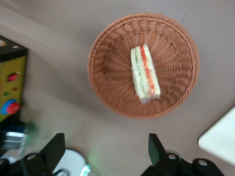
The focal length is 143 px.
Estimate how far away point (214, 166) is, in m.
0.093
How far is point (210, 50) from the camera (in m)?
0.383
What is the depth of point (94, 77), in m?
0.417
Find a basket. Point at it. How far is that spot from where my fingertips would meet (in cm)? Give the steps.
Where the fingertips would meet: pixel (108, 135), depth ≈ 16.3 cm
Basket: pixel (110, 92), depth ≈ 45.3 cm
Forward = object depth - fingertip depth = 45.3 - 16.3 = 29.0 cm
Right of the fingertips ≈ -1.4 cm
Down from the fingertips ≈ -4.6 cm
Distance = sqrt(forward^2 + right^2 + down^2) = sqrt(29.0^2 + (-1.4)^2 + (-4.6)^2) = 29.4 cm
